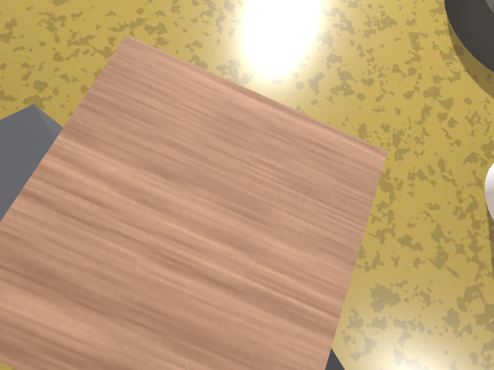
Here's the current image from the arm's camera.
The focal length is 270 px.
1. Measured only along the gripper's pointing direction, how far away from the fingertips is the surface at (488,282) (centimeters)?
Approx. 1.9 cm.
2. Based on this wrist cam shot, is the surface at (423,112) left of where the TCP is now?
Nope
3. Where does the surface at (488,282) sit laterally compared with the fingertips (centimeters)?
Close to 11.5 cm to the right.
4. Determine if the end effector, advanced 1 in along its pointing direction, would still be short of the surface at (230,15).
Yep
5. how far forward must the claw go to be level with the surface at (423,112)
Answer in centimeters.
3.9 cm forward.
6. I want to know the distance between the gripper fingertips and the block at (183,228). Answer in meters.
approx 0.057 m
